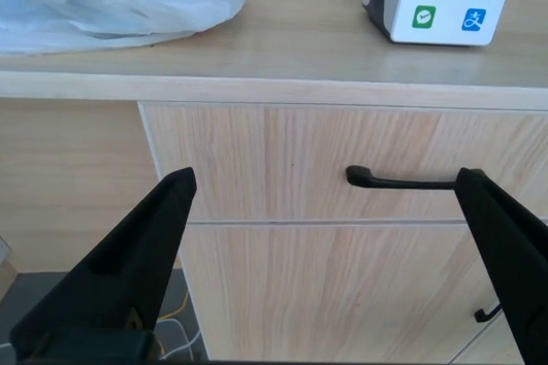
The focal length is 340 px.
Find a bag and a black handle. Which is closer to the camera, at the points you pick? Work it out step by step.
Bag: at (22, 27), depth ≈ 22.9 cm
Black handle: at (361, 178), depth ≈ 28.0 cm
Compare the depths: 22.9 < 28.0
Answer: bag
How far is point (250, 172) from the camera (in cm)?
28.5
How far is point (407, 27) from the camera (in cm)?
28.4
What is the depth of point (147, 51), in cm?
25.0
